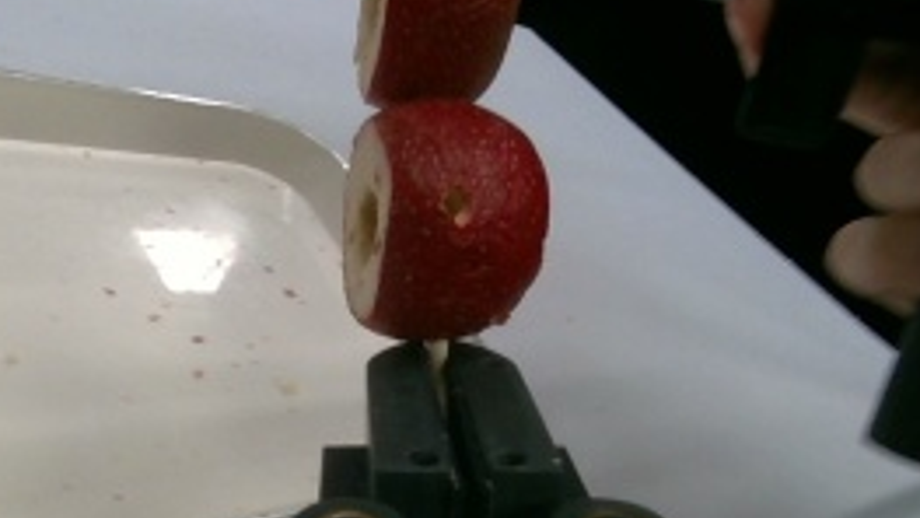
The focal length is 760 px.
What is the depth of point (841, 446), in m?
0.301
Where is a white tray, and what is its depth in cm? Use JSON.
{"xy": [85, 351], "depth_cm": 16.8}
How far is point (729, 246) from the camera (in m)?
0.420
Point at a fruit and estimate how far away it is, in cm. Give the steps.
Pixel: (446, 180)
Opposite edges: (446, 99), (446, 337)
Apparent size = 337 − 99 = 238 px
Real size ≈ 2.9 cm
Depth = focal length × real size / apparent size = 760 × 2.9 / 238 = 9.3 cm
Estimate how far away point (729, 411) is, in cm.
28.3
